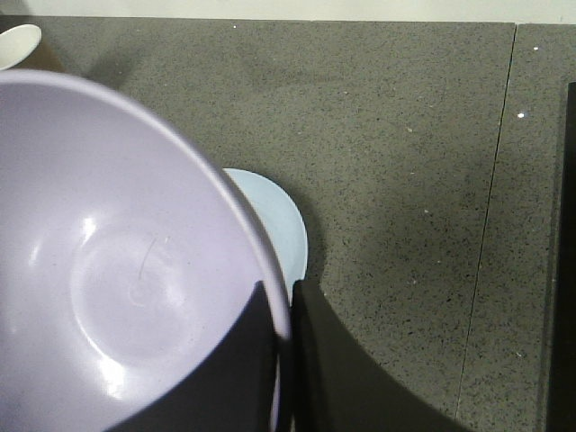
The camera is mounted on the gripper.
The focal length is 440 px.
What's the extra depth of the point at (411, 371) beyond the point at (166, 266)? Use mm.
Answer: Just about 207 mm.
What's the extra depth of the point at (436, 366) beyond the point at (232, 418)? Use mm.
Answer: Just about 298 mm.
What's the extra depth of the point at (454, 133) beyond the point at (50, 286)? Use mm.
Answer: Just about 321 mm.
dist the point at (232, 418) to the point at (166, 266)? Use mm.
Answer: The distance is about 100 mm.
